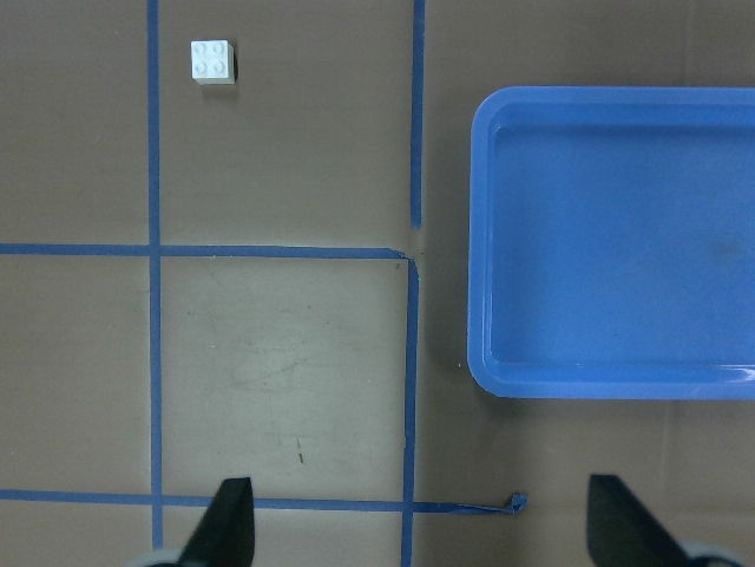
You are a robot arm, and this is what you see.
**So how far away from us is the white block in this picture, in cm?**
Approximately 47.9 centimeters

**Checking: how far is the blue tray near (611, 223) from my camera right now, in cm?**
Approximately 49.5 centimeters

**What lateral offset separates the white block from the gripper's fingertips, in cm?**
Left by 16.4 centimeters

**As seen by the hand camera, should the hand move up or down to line up on the blue tray?**
Up

**With respect to the gripper, is the blue tray located on the left or on the right?**
Right

